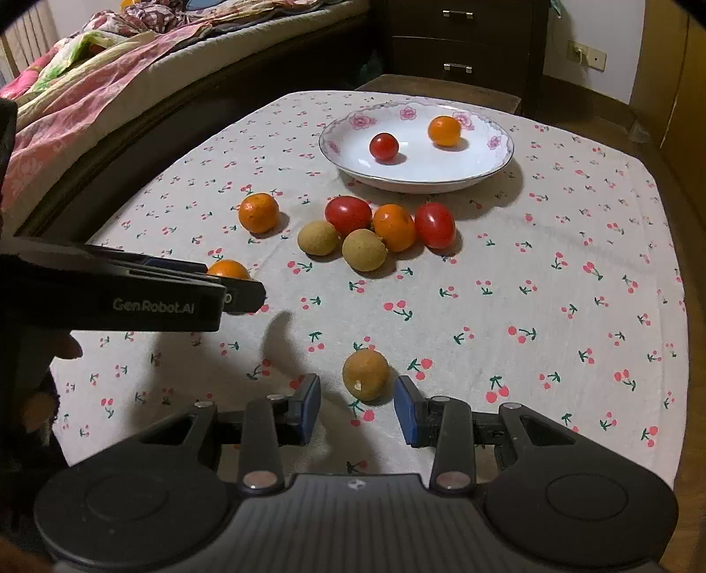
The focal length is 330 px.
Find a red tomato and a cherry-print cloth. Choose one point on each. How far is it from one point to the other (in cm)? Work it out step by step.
Red tomato: pixel (435, 223), depth: about 22.2 cm
Cherry-print cloth: pixel (555, 305), depth: about 19.6 cm
Gap in the image plane: about 9.9 cm
Depth gap = 22.2 - 19.6 = 2.6 cm
Total distance = sqrt(gap in the image plane^2 + depth gap^2) = sqrt(9.9^2 + 2.6^2) = 10.2 cm
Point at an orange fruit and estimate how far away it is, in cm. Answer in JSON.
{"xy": [258, 213], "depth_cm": 25.3}
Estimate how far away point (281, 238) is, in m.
0.26
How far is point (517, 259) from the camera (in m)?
0.22
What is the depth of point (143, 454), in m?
0.06
